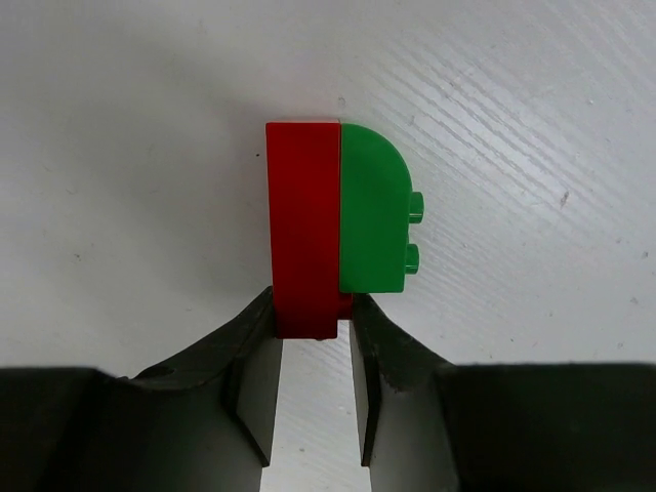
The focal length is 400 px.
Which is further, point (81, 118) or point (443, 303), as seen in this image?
point (443, 303)

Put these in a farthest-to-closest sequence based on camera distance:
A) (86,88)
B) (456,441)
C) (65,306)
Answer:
(65,306), (86,88), (456,441)

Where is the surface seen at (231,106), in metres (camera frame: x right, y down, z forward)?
(-0.033, -0.048, 0.132)

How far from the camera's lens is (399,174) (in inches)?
4.29

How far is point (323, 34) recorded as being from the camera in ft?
0.415

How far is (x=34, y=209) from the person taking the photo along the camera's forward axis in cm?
14.0

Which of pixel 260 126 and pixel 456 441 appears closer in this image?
pixel 456 441

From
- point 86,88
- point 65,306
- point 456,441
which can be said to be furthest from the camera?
point 65,306

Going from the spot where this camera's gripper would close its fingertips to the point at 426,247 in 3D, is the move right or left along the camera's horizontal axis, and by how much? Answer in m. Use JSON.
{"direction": "right", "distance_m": 0.042}

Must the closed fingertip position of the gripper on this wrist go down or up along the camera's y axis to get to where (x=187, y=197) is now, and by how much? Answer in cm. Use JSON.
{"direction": "up", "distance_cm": 3.5}

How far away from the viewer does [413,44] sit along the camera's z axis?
129 millimetres

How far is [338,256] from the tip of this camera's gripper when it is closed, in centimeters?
3.9

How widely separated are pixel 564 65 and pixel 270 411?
0.144 metres

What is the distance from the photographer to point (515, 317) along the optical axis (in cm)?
16.2

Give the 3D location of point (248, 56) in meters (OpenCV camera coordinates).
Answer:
(-0.026, -0.062, 0.128)

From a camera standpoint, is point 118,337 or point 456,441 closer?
point 456,441

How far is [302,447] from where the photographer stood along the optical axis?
0.178 metres

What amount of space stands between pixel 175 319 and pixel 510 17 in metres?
0.158

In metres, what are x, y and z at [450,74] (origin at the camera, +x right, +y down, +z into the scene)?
(0.040, -0.059, 0.132)

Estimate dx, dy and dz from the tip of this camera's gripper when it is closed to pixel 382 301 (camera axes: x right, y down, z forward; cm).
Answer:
(2.6, 0.3, 0.8)

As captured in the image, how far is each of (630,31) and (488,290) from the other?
0.324 ft

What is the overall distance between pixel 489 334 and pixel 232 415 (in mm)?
124

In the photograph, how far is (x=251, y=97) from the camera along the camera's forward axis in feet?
0.431

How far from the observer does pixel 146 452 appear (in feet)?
0.153

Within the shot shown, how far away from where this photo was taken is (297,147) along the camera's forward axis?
105 mm

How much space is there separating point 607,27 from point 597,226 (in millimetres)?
68

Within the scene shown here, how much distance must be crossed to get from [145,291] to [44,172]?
0.053 metres
